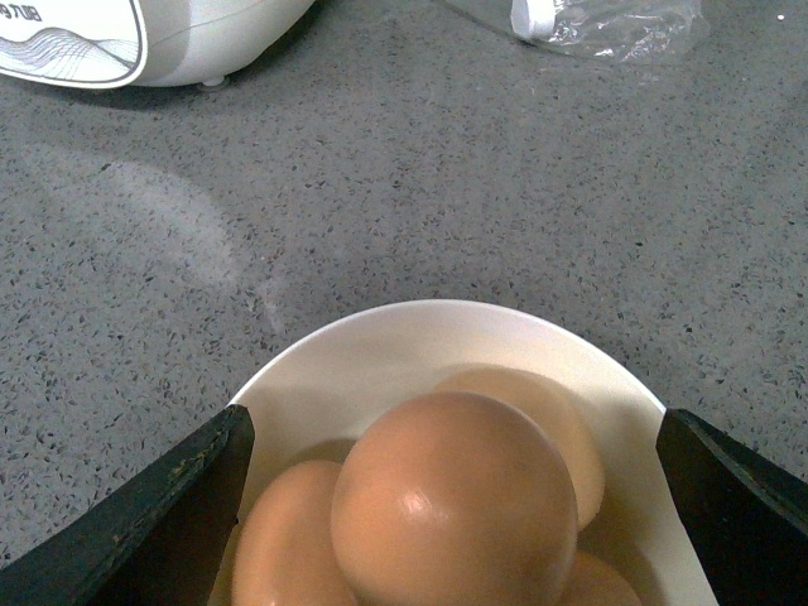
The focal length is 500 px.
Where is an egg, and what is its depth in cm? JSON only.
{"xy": [452, 510], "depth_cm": 7.8}
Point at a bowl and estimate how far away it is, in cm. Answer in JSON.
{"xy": [312, 400], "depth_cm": 13.2}
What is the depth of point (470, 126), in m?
0.262
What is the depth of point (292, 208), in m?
0.228
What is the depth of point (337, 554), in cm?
8.9
